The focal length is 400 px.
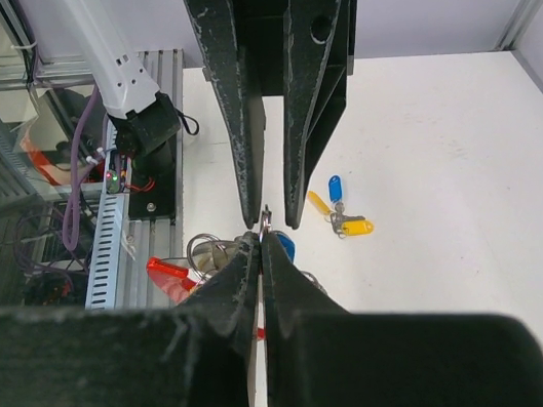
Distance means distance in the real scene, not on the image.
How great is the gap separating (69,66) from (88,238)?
1.271 ft

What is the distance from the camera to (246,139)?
0.527ft

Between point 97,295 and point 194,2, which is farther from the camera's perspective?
point 97,295

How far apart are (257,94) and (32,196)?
1178mm

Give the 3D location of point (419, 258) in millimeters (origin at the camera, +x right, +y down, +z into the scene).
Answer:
(210, 79, 572)

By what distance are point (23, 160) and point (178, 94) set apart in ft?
1.844

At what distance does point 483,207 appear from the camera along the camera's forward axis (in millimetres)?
626

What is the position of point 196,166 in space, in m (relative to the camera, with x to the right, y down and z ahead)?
(-0.123, -0.061, 0.652)

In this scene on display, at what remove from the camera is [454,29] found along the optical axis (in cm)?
85.8

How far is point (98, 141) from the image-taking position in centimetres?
68.5

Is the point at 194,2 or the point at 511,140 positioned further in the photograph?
the point at 511,140

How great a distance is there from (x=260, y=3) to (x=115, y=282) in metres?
0.474

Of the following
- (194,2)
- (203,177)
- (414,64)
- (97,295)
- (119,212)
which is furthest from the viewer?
(414,64)

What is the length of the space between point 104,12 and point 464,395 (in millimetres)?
516

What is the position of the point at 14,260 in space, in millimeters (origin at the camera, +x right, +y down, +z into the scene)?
(-722, 162, 1107)

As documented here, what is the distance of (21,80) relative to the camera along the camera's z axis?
760mm

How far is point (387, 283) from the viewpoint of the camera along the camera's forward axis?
550 mm

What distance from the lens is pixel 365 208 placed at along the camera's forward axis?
0.617m

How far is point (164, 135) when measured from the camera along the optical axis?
0.550 meters

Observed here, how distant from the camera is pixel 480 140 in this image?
704mm

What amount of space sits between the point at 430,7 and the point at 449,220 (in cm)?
47.6

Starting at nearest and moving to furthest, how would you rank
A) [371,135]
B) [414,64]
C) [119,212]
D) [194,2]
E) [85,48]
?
[194,2] → [85,48] → [119,212] → [371,135] → [414,64]

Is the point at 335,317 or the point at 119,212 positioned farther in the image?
the point at 119,212
